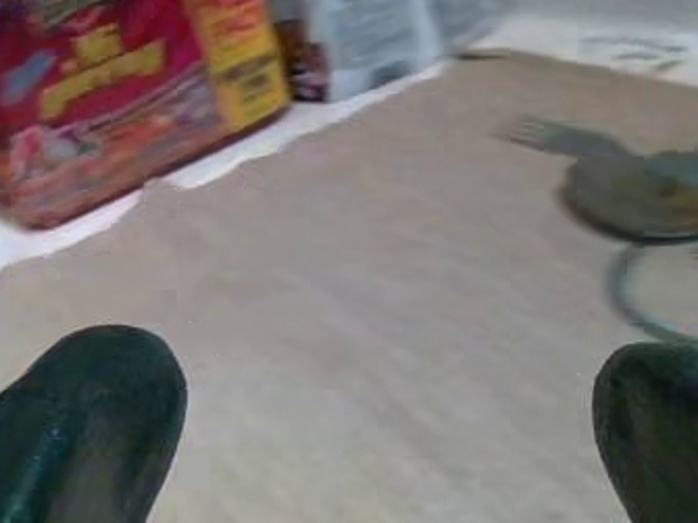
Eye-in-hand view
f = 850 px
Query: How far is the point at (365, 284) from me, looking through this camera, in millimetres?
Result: 325
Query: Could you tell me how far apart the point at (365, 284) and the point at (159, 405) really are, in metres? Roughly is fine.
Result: 0.23
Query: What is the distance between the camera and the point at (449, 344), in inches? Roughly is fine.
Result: 11
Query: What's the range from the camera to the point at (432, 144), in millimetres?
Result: 423
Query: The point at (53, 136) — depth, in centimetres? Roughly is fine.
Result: 42
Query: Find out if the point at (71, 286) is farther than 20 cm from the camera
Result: yes
